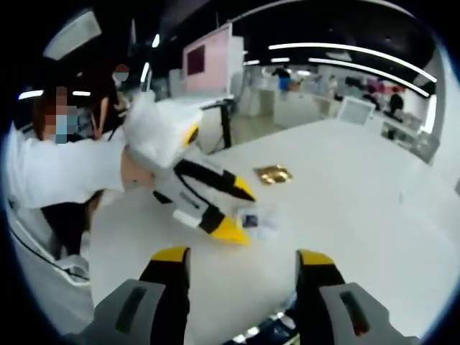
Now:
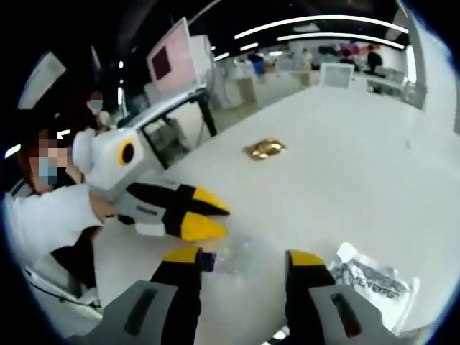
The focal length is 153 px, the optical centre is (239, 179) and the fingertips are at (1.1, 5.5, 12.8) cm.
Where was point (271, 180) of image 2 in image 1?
[273, 205]
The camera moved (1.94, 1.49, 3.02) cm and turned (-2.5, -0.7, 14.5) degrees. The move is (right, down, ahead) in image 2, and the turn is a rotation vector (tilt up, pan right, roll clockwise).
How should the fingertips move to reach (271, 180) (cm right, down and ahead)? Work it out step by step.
Same point in image 1: (273, 205)
Lens distortion: small
Corrected for the turn = (273, 205) rotated by (2.5, 0.7, -14.5) degrees = (279, 189)
Shift in y = 189 − 180 = 9 px, too small to triangulate
Estimated depth ≈ 20.6 cm
Right of the camera = (x − centre x) × depth / focal length = (271 − 239) × 20.6 / 153 = 4.3 cm
Down from the camera = (y − centre y) × depth / focal length = (180 − 179) × 20.6 / 153 = 0.1 cm
From the fingertips = (right, down, depth) − fingertips = (4.3, 0.1, 20.6) − (1.1, 5.5, 12.8) = (3.2, -5.4, 7.8) cm
Between the fingers? no
